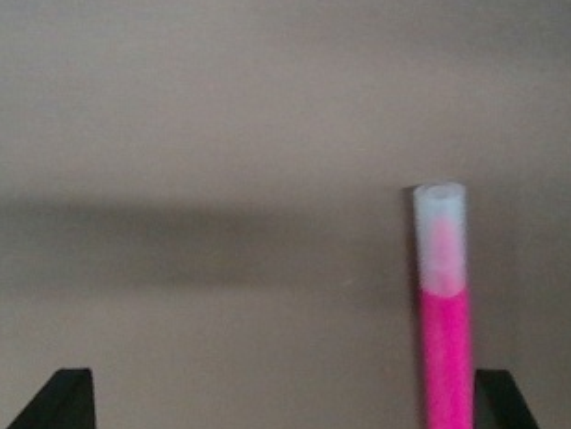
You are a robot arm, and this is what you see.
Taking pixel (73, 127) as the reference, pixel (84, 351) is farther away by 3.7cm.
The Euclidean distance from pixel (338, 34) to pixel (557, 227) measures 10.1cm.
In camera coordinates, pixel (104, 296) has a depth of 25.1cm.
The camera is separated from pixel (557, 227) by 24.1cm.
The z-distance from the camera to pixel (358, 175) is 23.2cm.
Relative to the camera, pixel (436, 207) sits at a depth of 22.9cm.
The camera is separated from pixel (338, 34) by 21.1cm.
